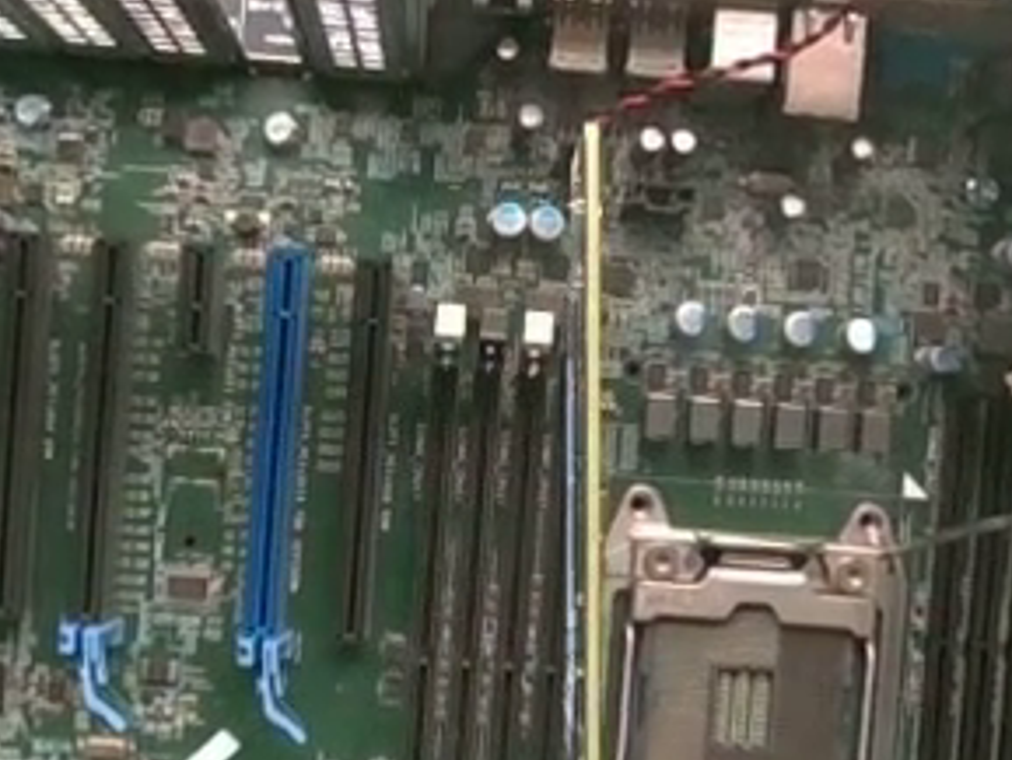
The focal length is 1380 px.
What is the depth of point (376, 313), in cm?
32.5
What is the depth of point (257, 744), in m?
0.332
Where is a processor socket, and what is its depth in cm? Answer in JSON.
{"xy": [758, 656], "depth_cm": 33.3}
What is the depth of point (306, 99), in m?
0.330
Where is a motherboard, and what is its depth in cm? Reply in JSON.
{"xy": [250, 586], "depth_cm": 32.3}
